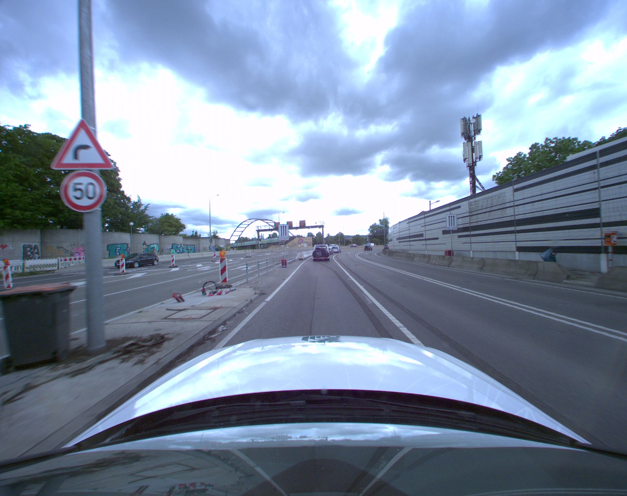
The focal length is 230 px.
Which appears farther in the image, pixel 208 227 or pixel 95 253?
pixel 208 227

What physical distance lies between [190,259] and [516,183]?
39.7 m

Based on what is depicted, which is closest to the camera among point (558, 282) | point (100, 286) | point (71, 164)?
point (71, 164)

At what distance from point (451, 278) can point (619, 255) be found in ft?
18.2

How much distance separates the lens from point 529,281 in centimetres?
1009

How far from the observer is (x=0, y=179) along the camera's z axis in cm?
2109

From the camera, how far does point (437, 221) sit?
22098mm

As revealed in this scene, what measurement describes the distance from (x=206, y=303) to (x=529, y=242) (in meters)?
15.6

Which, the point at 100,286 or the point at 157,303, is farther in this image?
the point at 100,286

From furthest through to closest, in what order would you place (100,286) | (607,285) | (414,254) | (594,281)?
(414,254), (100,286), (594,281), (607,285)

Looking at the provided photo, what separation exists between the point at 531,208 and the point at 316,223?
46529mm

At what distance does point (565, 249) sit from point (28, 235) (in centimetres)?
4215

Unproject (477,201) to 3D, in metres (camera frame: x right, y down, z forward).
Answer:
(11.16, -3.13, 16.37)

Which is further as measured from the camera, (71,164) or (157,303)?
(157,303)

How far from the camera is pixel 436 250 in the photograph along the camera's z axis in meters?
22.7

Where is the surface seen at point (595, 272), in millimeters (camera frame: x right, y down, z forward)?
(11219, 1033, 9494)

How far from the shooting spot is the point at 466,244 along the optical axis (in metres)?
17.9

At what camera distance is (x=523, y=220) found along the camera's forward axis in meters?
12.8

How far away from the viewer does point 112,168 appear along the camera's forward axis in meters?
3.52

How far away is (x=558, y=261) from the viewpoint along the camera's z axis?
11003 mm

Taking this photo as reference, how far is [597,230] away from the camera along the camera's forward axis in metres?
9.36

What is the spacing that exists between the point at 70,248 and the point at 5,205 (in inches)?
243

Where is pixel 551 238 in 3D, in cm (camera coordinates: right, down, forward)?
(1119, -37, 1123)
